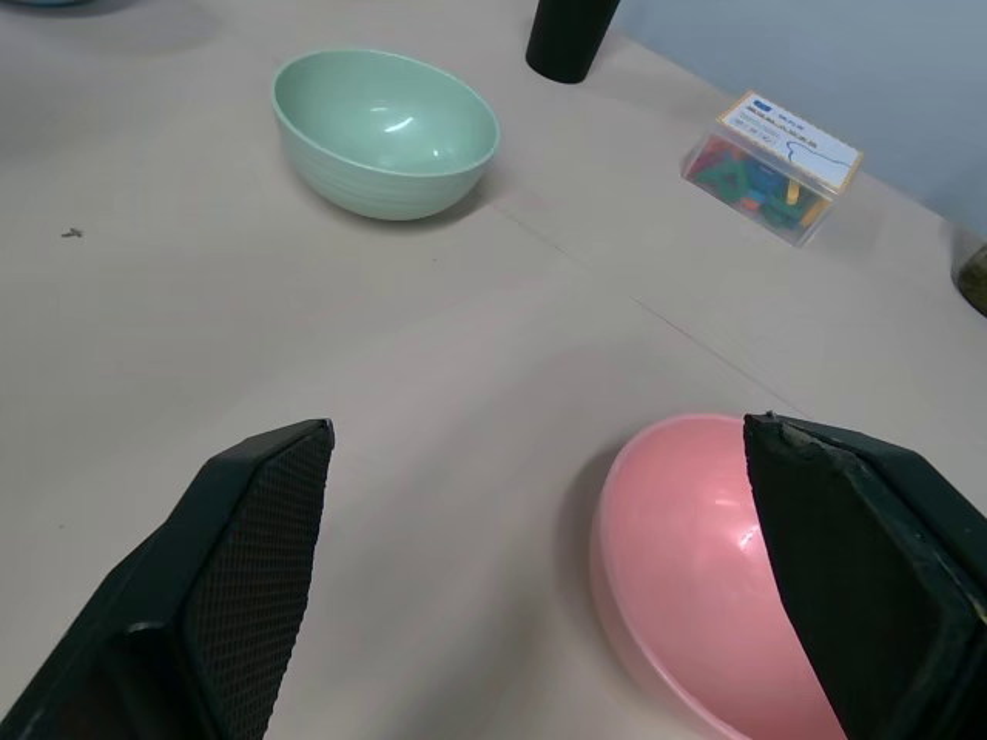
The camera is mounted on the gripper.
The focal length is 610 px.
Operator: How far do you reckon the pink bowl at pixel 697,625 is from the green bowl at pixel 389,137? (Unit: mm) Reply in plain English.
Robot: The actual distance between the pink bowl at pixel 697,625 and the green bowl at pixel 389,137 is close to 337 millimetres.
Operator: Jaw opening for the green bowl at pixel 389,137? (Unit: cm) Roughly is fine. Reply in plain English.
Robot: The estimated width of the green bowl at pixel 389,137 is 12 centimetres.
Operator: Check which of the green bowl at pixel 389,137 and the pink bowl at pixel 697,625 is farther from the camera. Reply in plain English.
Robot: Of the two, the green bowl at pixel 389,137 and the pink bowl at pixel 697,625, the farther is the green bowl.
